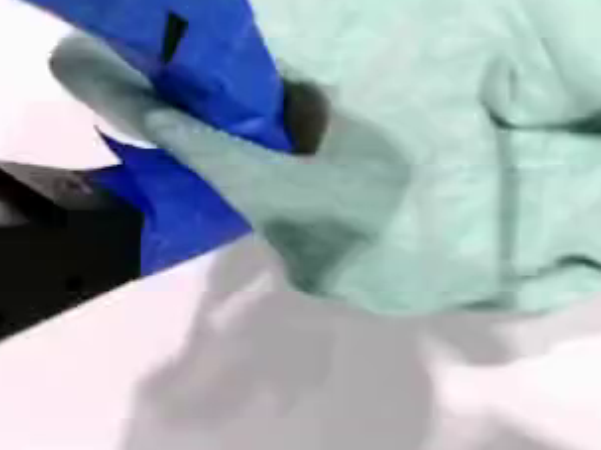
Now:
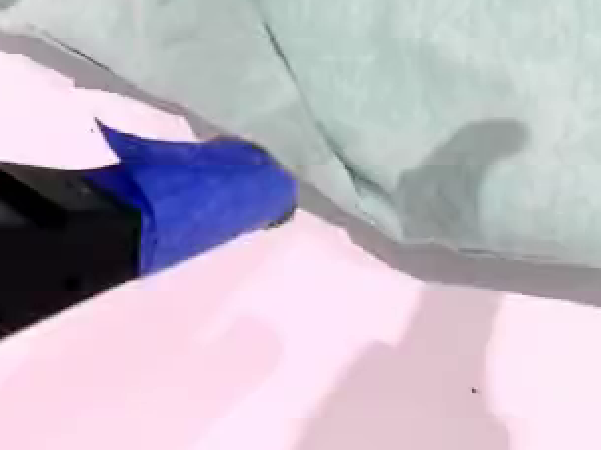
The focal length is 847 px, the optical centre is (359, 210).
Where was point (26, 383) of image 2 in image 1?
out of view
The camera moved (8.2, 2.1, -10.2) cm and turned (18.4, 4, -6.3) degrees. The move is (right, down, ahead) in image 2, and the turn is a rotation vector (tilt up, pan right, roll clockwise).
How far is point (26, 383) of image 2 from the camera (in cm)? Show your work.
Match in image 1: out of view, so can't triangulate
Estimated depth ≈ 18.7 cm
